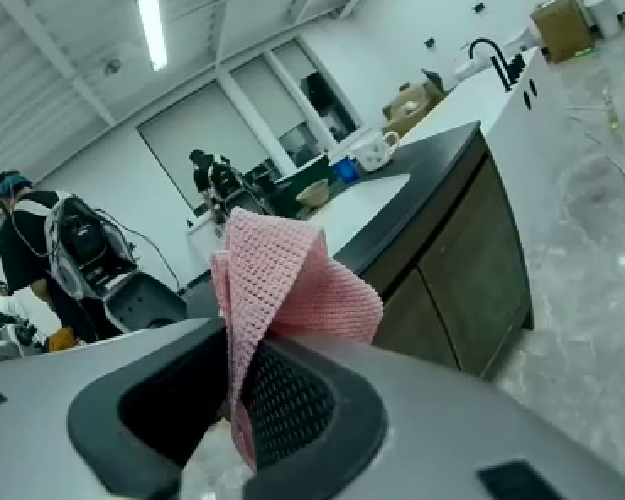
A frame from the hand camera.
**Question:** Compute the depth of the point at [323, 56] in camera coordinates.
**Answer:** 4.11 m

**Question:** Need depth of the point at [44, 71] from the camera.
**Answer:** 1.07 m

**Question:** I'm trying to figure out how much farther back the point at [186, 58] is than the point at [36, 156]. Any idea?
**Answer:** 0.80 m

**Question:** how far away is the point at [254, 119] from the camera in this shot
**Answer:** 3.77 m

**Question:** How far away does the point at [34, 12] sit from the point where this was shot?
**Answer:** 0.55 m

